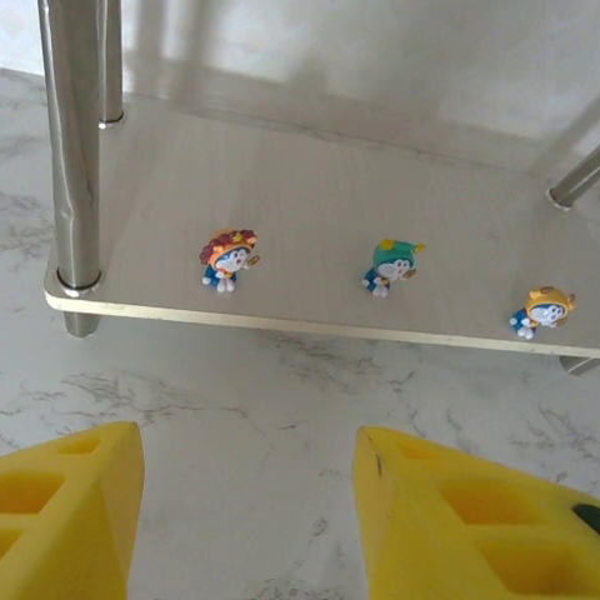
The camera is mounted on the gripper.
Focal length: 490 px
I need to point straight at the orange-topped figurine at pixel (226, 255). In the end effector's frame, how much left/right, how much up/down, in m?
It's 0.017 m to the left and 0.056 m down.
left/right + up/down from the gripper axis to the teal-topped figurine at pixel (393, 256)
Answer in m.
In the gripper's frame, pointing the fingers straight at the teal-topped figurine at pixel (393, 256) calls for a shift of 0.097 m to the right and 0.071 m down.
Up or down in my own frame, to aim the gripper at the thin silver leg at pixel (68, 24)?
For pointing at the thin silver leg at pixel (68, 24), the required vertical shift in the end effector's frame is up.
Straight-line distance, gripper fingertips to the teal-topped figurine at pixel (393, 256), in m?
roughly 0.273 m
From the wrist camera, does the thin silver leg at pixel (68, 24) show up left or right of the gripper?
left
